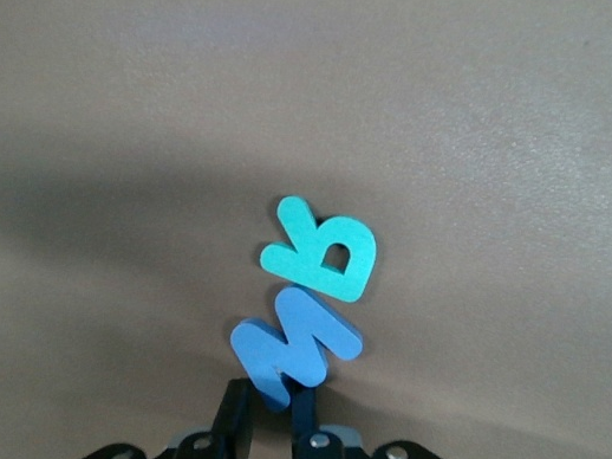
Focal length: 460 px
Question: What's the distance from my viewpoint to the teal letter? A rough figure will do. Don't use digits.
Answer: One hundred forty-two millimetres

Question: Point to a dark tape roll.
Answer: No dark tape roll in view

